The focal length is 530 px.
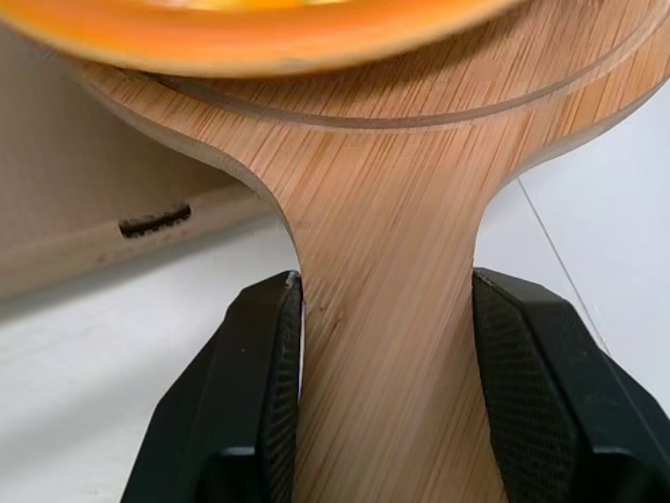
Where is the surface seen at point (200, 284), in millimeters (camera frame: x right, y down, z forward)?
(-48, 12, 193)

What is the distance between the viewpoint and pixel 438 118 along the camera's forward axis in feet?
0.356

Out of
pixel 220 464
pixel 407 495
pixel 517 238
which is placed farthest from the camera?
pixel 517 238

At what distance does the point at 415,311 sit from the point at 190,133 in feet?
0.189

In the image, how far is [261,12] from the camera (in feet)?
0.320

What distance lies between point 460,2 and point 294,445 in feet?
0.273

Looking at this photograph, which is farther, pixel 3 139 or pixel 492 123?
pixel 3 139

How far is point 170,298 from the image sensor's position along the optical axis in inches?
7.40

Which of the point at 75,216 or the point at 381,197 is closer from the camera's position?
the point at 381,197

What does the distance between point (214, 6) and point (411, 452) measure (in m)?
0.089

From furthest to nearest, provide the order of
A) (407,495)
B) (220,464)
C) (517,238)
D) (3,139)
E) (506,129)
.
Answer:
(517,238)
(3,139)
(506,129)
(407,495)
(220,464)

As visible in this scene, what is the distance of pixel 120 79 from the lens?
0.369 ft

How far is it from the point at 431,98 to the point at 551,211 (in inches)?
8.16

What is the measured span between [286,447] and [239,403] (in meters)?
0.015

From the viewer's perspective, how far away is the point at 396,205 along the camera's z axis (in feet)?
0.332

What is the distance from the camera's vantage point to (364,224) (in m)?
0.099

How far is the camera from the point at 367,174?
0.104 meters

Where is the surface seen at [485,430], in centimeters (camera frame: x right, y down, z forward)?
(2.4, 2.9, 8.7)

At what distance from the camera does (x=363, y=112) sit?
0.109m

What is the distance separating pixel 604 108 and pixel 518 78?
0.063ft

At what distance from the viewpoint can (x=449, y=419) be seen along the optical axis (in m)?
0.087

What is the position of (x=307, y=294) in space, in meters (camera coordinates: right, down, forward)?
(-0.005, 0.007, 0.094)

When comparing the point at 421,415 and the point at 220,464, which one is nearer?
the point at 220,464
